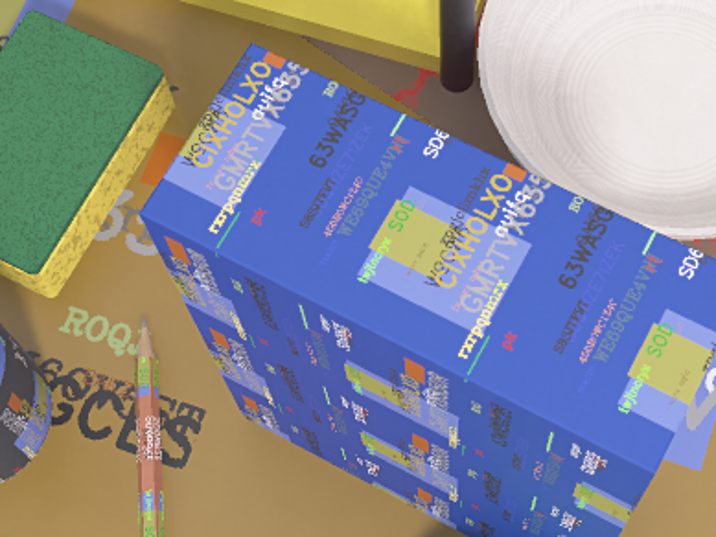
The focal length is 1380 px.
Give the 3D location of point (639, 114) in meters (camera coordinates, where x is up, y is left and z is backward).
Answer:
(0.068, -0.126, -0.615)

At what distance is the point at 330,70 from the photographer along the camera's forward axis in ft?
2.094

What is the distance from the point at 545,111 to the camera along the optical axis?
0.613m

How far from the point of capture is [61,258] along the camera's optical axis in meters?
0.591

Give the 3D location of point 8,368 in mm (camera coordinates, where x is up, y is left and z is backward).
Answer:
(-38, 132, -523)

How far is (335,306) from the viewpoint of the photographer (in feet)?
1.220

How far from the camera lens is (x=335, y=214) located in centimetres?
38.2

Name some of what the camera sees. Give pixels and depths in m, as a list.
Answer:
- box (437, 313): 0.369 m
- bowl (680, 59): 0.624 m
- sponge (39, 153): 0.593 m

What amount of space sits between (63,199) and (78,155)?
0.021 meters

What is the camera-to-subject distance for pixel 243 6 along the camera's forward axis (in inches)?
25.23

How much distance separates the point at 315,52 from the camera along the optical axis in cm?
64.2

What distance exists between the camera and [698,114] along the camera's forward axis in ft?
2.012
